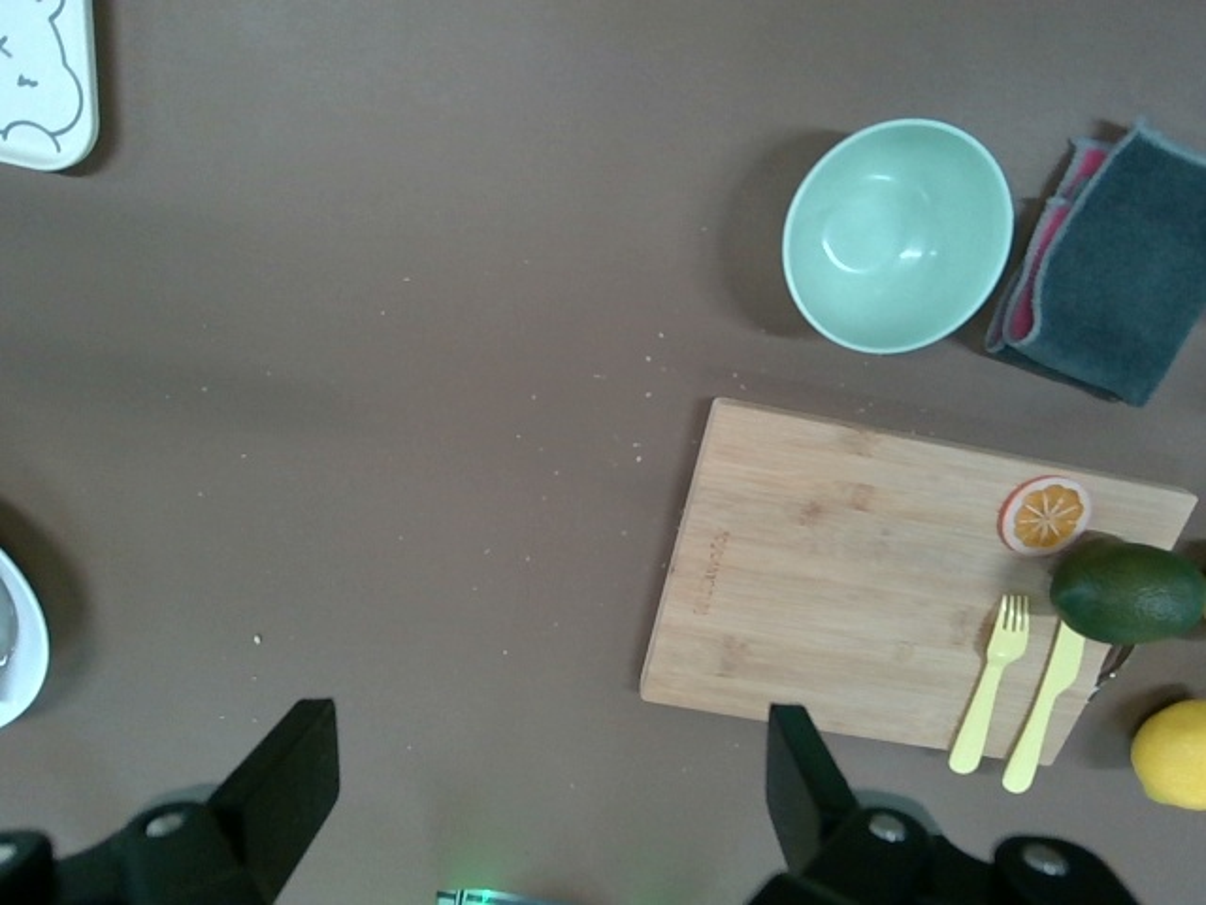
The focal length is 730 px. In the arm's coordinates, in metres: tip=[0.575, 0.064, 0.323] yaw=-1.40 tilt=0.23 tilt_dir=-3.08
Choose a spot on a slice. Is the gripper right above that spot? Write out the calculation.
Slice: pixel (1044, 513)
Spot straight below the gripper: (597, 375)
Offset right in the image ≈ 0.294 m
Offset up in the image ≈ -0.090 m
Image right, in the arm's axes = (cos(yaw), sin(yaw)) = (cos(-1.40), sin(-1.40)) = (0.170, -0.985)
Image up, in the arm's axes = (-sin(yaw), cos(yaw)) = (0.985, 0.170)
Move = offset right × image right + offset up × image up = 0.294 × (0.170, -0.985) + (-0.090) × (0.985, 0.170) = (-0.039, -0.305) m
New position = tip + move = (0.575, 0.064) + (-0.039, -0.305) = (0.536, -0.241) m
Distance to move = √((-0.039)² + (-0.305)²) = 0.307 m
Lined up (within 0.02 m)? 0.307 ≥ 0.02, so no
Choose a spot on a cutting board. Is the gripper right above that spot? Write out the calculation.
Cutting board: pixel (839, 575)
Spot straight below the gripper: (597, 375)
Offset right in the image ≈ 0.165 m
Offset up in the image ≈ -0.139 m
Image right, in the arm's axes = (cos(yaw), sin(yaw)) = (cos(-1.40), sin(-1.40)) = (0.170, -0.985)
Image up, in the arm's axes = (-sin(yaw), cos(yaw)) = (0.985, 0.170)
Move = offset right × image right + offset up × image up = 0.165 × (0.170, -0.985) + (-0.139) × (0.985, 0.170) = (-0.109, -0.186) m
New position = tip + move = (0.575, 0.064) + (-0.109, -0.186) = (0.466, -0.122) m
Distance to move = √((-0.109)² + (-0.186)²) = 0.216 m
Lined up (within 0.02 m)? 0.216 ≥ 0.02, so no
